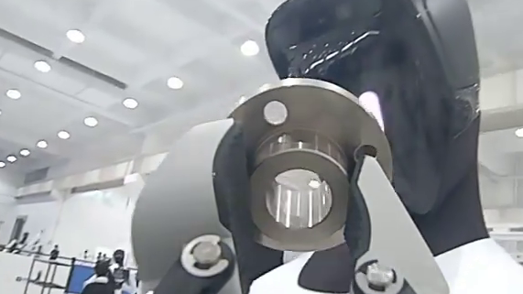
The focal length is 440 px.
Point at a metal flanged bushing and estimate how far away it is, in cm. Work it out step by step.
Pixel: (304, 131)
Endpoints: (300, 79), (333, 246)
Apparent span = √((333 - 300)² + (246 - 79)²) = 170 px
True span ≈ 5.3 cm
Depth = focal length · true span / apparent span = 440 · 5.3 / 170 = 13.7 cm
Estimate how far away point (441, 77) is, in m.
0.331
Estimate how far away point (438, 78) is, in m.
0.331
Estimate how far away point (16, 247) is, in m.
6.376
